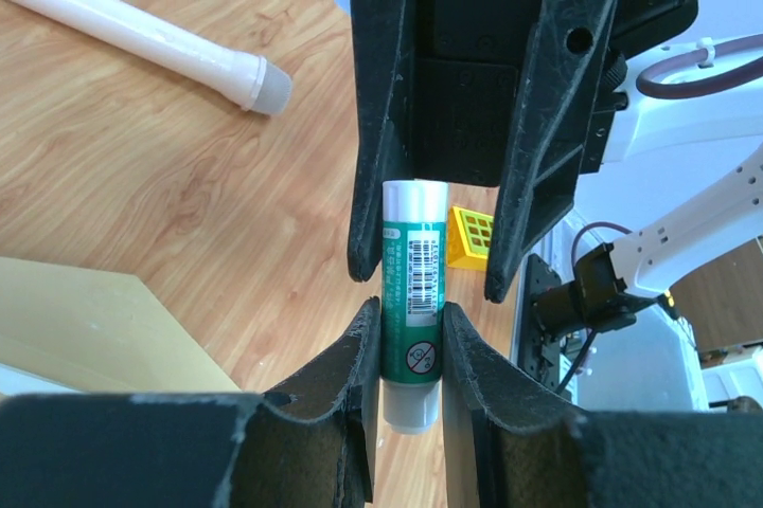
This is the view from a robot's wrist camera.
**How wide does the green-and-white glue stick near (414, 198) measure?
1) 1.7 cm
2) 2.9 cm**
1

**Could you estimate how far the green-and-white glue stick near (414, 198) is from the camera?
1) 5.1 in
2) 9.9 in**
1

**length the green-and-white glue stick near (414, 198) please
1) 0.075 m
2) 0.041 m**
1

